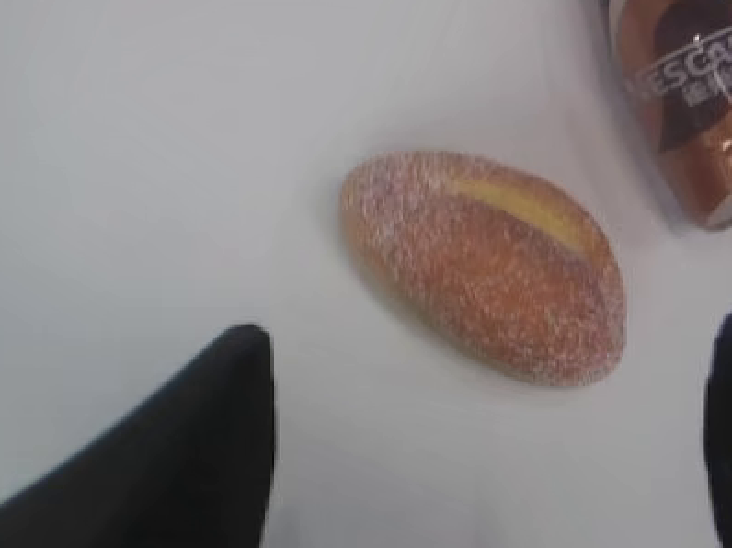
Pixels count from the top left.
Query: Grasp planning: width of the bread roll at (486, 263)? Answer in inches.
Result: 2.4 inches
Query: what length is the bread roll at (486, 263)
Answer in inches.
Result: 4.2 inches
